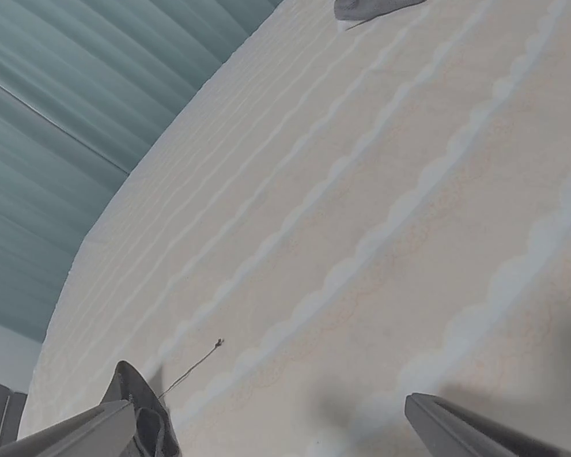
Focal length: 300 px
Question: Estimate the camera's range to the spot at pixel (74, 276).
a. 7.592 m b. 3.744 m c. 1.847 m d. 0.911 m
Answer: d

Question: depth of the spot at pixel (15, 275)
a. 0.672 m b. 1.012 m c. 0.446 m d. 1.525 m
Answer: d

Question: depth from camera for the spot at pixel (59, 47)
a. 1.775 m b. 1.096 m
Answer: b

Question: distance the spot at pixel (159, 117) and the spot at pixel (387, 177)
a. 4.530 m b. 2.660 m c. 1.562 m
Answer: c

Question: Find the distance between the spot at pixel (159, 117) and the camera.
a. 1.463 m b. 2.536 m c. 7.622 m d. 4.396 m
Answer: a

